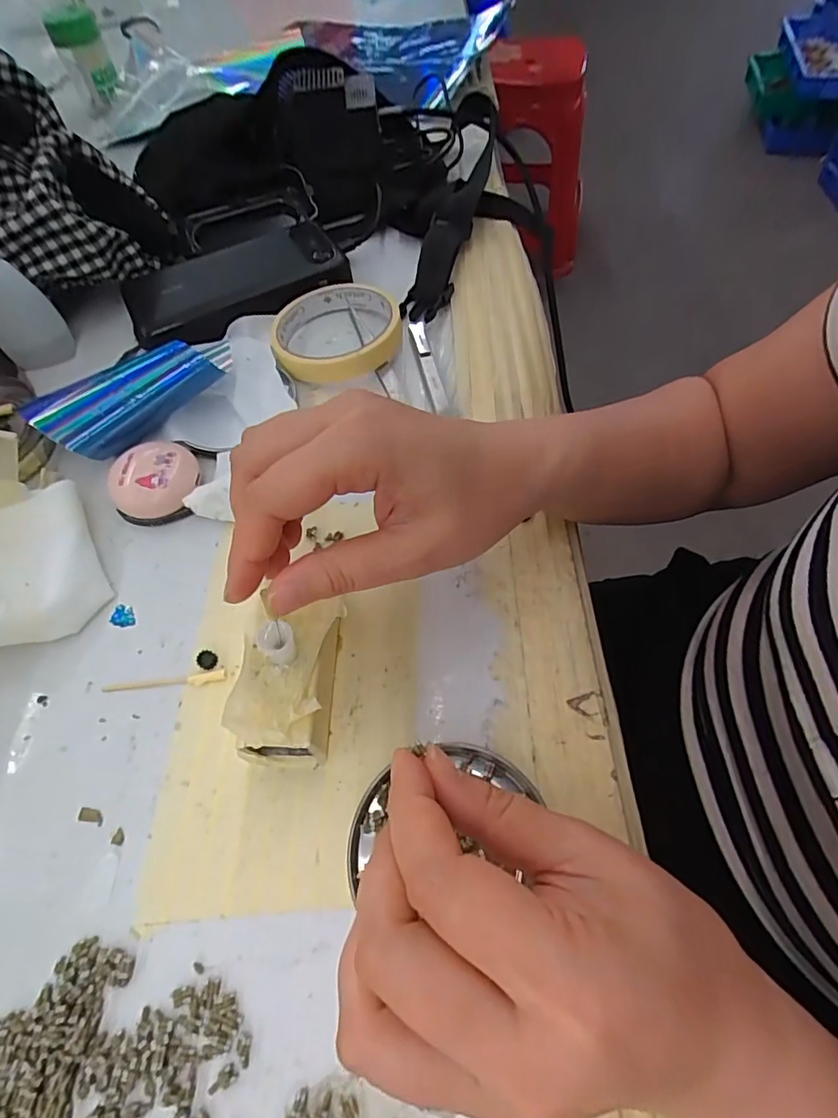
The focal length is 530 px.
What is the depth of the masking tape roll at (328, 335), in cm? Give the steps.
Endpoints: (270, 334), (401, 334)
Actual span ≈ 8.9 cm
Span in pixels = 401 - 270 = 131 px
Depth = focal length · actual span / span in pixels = 530 · 8.9 / 131 = 36.0 cm
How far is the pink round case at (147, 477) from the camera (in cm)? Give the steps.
Endpoints: (107, 482), (199, 482)
Actual span ≈ 5.2 cm
Span in pixels = 199 - 107 = 92 px
Depth = focal length · actual span / span in pixels = 530 · 5.2 / 92 = 30.0 cm
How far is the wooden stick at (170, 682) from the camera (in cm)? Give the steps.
Endpoints: (102, 692), (226, 673)
Actual span ≈ 6.0 cm
Span in pixels = √((226 - 102)² + (692 - 673)²) = 125 px
Depth = focal length · actual span / span in pixels = 530 · 6.0 / 125 = 25.4 cm
